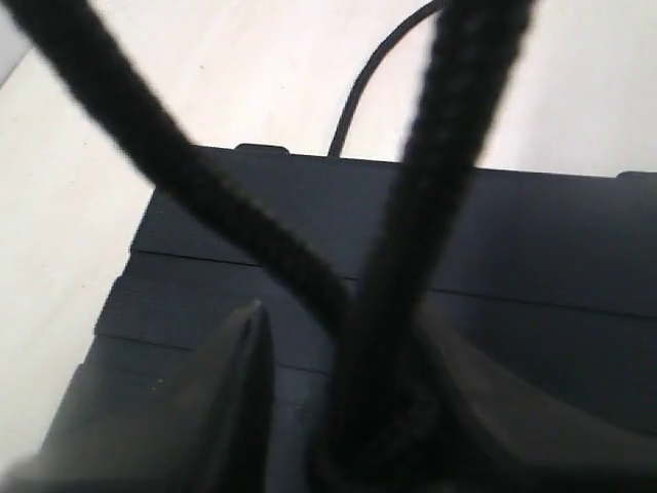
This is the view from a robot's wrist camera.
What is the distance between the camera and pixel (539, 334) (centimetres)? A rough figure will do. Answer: roughly 18 cm
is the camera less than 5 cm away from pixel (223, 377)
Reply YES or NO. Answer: NO
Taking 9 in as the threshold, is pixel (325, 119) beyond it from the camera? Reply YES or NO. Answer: YES
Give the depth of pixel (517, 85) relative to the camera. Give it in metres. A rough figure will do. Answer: roughly 0.31 m
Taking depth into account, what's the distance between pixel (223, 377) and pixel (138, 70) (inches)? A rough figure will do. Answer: roughly 15 in
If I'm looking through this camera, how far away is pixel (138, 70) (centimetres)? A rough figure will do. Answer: roughly 40 cm
